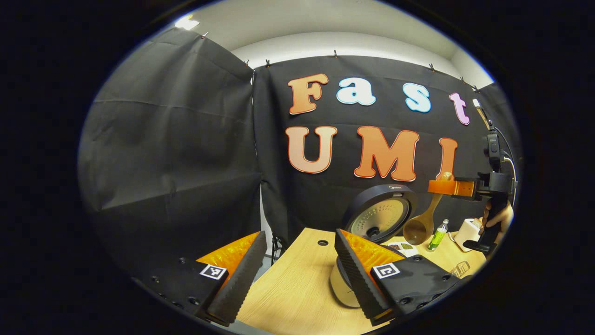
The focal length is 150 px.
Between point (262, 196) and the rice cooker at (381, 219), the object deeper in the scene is point (262, 196).
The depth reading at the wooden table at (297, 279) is 0.414 m.
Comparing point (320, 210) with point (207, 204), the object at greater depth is point (320, 210).
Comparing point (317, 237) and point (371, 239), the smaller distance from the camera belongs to point (371, 239).
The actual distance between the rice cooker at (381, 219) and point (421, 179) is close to 0.555 m.
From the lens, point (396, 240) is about 0.617 m away.
